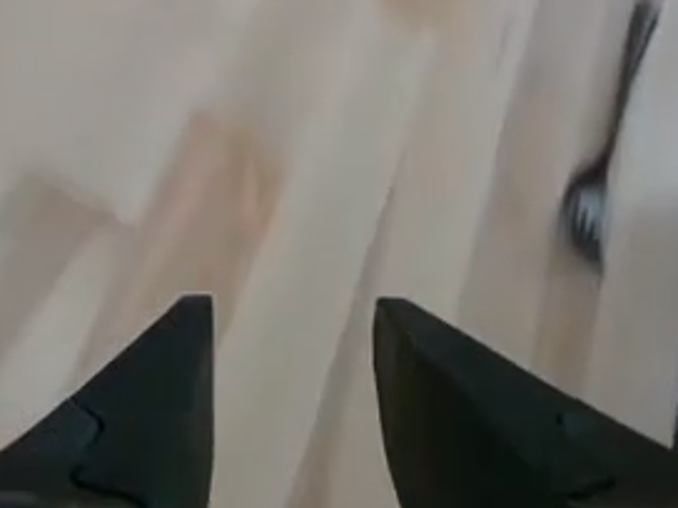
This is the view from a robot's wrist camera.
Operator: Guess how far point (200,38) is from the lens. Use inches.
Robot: Approximately 11.1 in
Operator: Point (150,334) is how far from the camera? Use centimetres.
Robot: Approximately 8.8 cm
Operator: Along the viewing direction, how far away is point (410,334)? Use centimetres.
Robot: Approximately 9.4 cm
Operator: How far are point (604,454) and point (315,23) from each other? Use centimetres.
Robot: Approximately 26.8 cm
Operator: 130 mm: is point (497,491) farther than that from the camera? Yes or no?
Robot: No
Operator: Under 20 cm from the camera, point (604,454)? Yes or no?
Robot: Yes
